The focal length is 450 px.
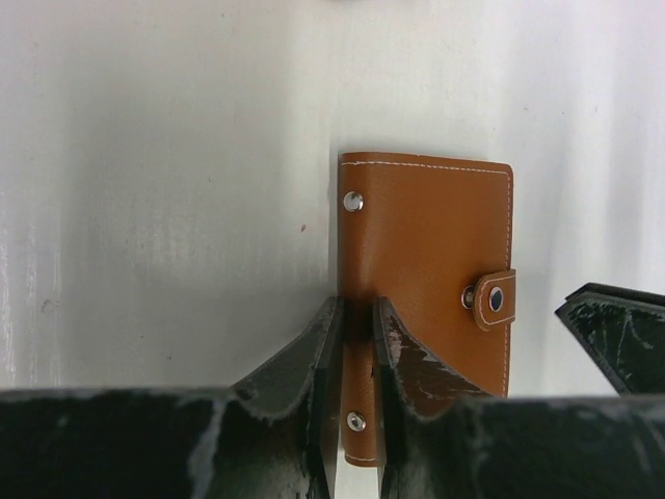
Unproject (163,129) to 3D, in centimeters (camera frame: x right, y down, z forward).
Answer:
(-4.2, -3.0, 11.4)

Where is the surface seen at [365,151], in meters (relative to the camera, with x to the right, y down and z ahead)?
(0.010, -0.031, 0.142)

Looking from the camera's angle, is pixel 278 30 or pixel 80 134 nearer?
pixel 80 134

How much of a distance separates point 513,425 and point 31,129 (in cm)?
11.0

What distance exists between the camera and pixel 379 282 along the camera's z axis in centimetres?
14.3

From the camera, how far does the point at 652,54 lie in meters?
0.273

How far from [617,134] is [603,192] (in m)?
0.038

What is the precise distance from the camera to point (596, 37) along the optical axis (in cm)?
23.2

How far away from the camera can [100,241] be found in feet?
0.355

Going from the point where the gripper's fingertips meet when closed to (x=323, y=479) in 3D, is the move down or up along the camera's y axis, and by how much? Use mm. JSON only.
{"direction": "down", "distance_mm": 24}

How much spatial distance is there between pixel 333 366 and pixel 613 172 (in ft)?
0.776

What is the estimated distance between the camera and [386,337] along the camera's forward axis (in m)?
0.105

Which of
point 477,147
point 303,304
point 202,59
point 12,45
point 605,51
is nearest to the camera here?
point 12,45

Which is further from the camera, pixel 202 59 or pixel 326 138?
pixel 326 138

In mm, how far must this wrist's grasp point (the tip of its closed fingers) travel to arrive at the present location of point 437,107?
82

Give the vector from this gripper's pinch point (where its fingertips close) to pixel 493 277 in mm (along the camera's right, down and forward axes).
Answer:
(51, -9, 13)

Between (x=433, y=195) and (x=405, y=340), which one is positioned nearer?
(x=405, y=340)

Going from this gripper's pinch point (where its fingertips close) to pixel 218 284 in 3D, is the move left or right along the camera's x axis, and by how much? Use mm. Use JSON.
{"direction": "left", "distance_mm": 39}

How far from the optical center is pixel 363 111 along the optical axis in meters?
0.149

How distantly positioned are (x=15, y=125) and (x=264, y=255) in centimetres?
6.4

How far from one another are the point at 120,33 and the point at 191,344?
0.078 meters

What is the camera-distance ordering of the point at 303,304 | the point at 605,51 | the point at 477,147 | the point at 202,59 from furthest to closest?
the point at 605,51 → the point at 477,147 → the point at 303,304 → the point at 202,59

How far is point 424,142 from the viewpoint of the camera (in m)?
0.166

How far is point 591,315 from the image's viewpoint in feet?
0.467

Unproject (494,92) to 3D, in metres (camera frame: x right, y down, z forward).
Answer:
(0.069, -0.067, 0.187)

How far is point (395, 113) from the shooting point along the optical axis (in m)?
0.157

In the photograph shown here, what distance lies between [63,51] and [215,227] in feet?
0.168
